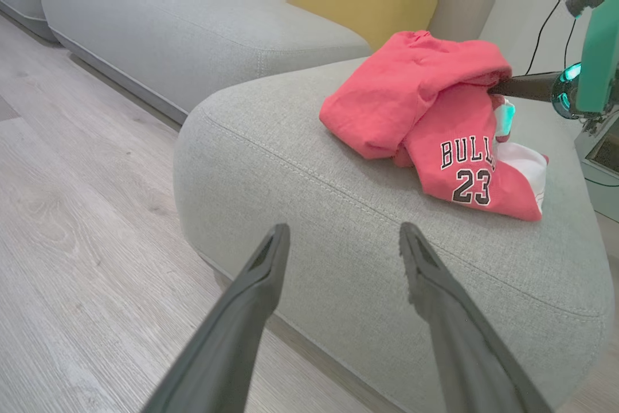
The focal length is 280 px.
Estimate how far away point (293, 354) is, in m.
0.462
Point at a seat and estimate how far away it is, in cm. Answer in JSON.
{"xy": [342, 240], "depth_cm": 27.7}
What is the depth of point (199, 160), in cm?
34.5
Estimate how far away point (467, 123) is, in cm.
25.8
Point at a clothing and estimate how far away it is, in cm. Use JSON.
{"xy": [439, 115], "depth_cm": 26.4}
